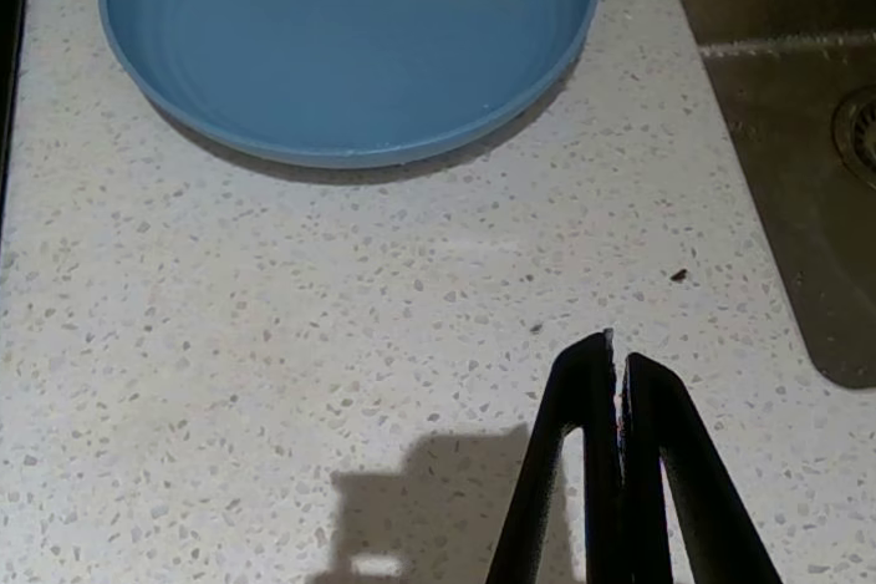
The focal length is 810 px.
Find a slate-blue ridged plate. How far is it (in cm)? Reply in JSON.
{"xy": [349, 41], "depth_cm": 34.2}
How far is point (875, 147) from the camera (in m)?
0.620
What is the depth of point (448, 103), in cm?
32.9
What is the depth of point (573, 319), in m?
0.297
